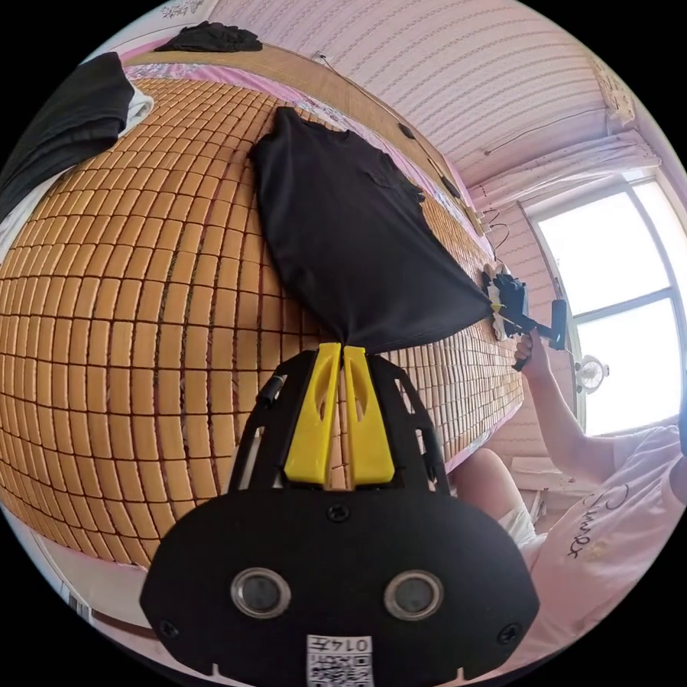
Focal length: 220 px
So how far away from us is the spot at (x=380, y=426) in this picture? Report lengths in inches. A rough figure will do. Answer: 3 in.
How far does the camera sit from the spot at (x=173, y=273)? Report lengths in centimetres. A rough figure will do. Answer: 15 cm.
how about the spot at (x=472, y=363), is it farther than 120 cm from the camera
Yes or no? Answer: No.
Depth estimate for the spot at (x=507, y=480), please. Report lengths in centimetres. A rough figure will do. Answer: 42 cm.
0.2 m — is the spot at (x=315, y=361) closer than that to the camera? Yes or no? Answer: Yes.
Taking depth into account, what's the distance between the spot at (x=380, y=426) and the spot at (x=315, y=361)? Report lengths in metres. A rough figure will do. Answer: 0.05 m.
